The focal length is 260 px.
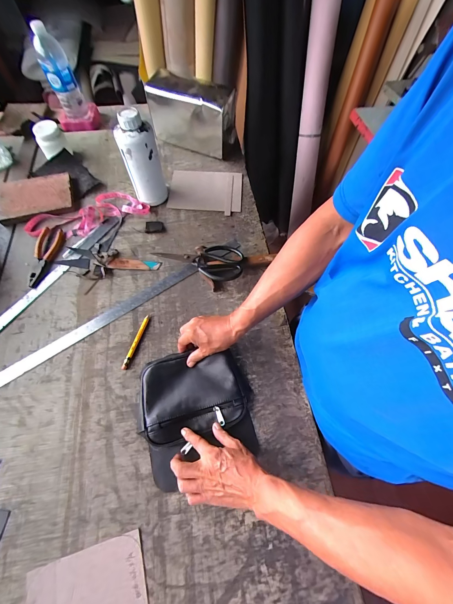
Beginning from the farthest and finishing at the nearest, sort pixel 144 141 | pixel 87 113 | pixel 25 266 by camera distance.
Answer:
pixel 87 113 > pixel 25 266 > pixel 144 141

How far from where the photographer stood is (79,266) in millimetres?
638

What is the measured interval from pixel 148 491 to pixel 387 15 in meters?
1.94

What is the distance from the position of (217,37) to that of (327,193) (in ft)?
3.39

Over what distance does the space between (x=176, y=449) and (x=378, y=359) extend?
0.37m

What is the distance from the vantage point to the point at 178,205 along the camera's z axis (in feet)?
2.38

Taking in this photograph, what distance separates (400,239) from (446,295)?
0.06 metres

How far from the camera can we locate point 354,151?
1.60m

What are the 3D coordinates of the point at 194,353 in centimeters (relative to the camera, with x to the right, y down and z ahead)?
(-6.2, 9.9, 49.8)

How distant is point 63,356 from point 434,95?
0.67 meters

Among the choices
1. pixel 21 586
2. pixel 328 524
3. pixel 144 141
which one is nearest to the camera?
pixel 328 524

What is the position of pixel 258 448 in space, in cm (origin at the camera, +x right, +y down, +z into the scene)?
(5.8, 26.3, 46.3)

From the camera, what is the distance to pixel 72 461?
1.482ft

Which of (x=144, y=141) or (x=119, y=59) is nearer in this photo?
(x=144, y=141)

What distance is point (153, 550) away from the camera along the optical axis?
0.40 m

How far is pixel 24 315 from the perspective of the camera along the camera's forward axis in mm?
577

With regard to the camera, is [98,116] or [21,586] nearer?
[21,586]

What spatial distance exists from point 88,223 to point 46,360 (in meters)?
0.36

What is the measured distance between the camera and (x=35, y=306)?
58.7 centimetres

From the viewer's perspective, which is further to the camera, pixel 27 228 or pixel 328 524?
pixel 27 228

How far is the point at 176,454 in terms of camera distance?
442mm

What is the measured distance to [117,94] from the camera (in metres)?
1.43

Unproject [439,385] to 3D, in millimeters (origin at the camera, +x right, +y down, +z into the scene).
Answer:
(161, 63, 195)
